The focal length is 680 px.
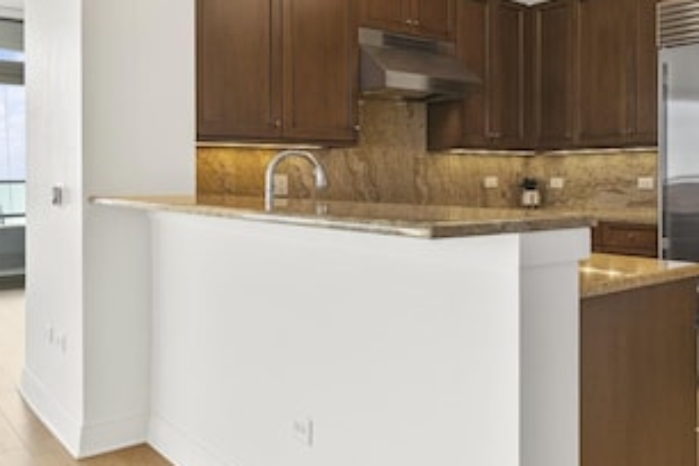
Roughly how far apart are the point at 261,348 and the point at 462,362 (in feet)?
3.28

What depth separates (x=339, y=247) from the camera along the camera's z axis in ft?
6.29

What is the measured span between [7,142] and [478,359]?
25.0ft

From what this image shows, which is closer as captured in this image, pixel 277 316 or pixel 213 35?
pixel 277 316

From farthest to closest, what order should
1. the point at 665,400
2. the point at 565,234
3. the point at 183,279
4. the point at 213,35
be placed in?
the point at 213,35 > the point at 183,279 > the point at 665,400 > the point at 565,234

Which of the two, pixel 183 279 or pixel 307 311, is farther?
pixel 183 279

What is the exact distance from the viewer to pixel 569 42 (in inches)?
180

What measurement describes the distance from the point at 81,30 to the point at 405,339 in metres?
2.13

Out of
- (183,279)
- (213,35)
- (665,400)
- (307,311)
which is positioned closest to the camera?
(665,400)

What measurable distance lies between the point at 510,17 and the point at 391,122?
1.21 m

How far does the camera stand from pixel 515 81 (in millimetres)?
4848

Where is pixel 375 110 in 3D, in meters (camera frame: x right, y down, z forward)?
(0.20, -0.85, 4.68)

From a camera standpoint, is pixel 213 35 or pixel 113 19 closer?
pixel 113 19

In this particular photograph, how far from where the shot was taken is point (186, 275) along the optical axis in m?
2.91

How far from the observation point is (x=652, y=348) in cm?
168

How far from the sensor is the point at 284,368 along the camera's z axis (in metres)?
2.23

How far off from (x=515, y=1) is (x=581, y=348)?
400 centimetres

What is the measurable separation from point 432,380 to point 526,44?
3881 mm

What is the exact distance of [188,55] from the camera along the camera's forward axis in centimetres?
325

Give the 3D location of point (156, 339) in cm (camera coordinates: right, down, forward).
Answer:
(-79, 45, 323)

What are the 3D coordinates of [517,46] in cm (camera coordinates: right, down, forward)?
(125, -140, 483)

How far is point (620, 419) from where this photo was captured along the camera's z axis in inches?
63.6

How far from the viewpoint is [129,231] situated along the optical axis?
320 cm
